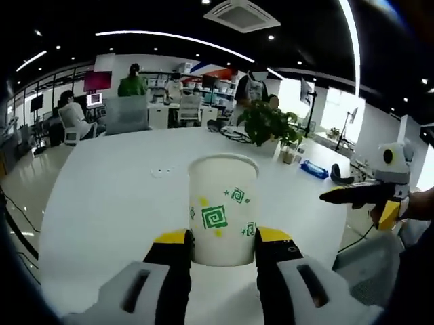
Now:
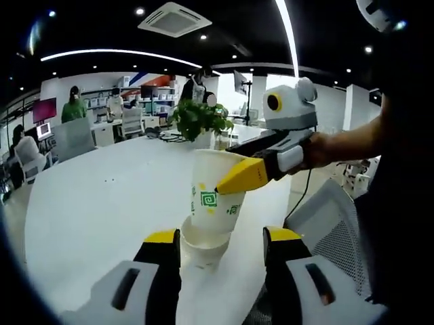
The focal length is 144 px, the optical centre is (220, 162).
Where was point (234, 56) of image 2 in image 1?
[299, 62]
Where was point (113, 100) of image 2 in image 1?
[172, 84]
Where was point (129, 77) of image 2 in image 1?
[191, 64]
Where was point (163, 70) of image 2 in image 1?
[226, 63]
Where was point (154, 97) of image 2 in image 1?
[215, 88]
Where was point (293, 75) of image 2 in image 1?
[353, 93]
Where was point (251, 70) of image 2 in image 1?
[314, 80]
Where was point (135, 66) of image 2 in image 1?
[197, 55]
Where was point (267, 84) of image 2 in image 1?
[327, 98]
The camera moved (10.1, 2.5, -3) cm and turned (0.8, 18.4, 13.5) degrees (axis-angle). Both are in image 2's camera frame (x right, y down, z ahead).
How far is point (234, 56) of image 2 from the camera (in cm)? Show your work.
Same point in image 1: (299, 62)
Lens distortion: too large to triangulate
Depth by eye ≈ 362.6 cm
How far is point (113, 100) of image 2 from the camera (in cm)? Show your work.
Same point in image 1: (172, 84)
Lens distortion: too large to triangulate
Depth by eye ≈ 284.9 cm
